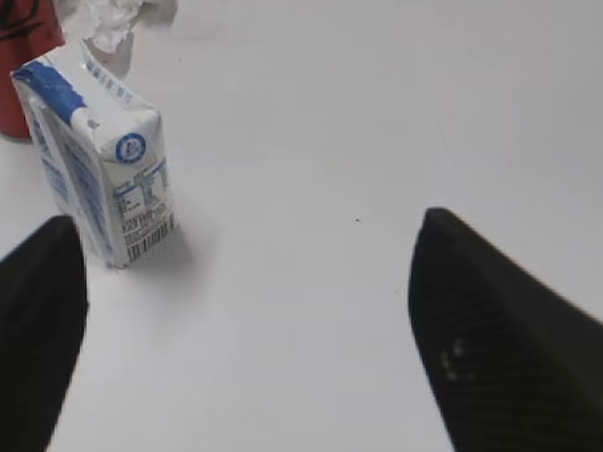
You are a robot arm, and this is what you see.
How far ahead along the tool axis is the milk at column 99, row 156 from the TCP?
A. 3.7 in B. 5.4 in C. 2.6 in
B
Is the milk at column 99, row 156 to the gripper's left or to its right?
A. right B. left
B
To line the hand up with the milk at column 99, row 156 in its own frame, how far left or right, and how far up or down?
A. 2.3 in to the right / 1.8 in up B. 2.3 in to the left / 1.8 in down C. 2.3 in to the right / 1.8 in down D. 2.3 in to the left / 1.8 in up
B
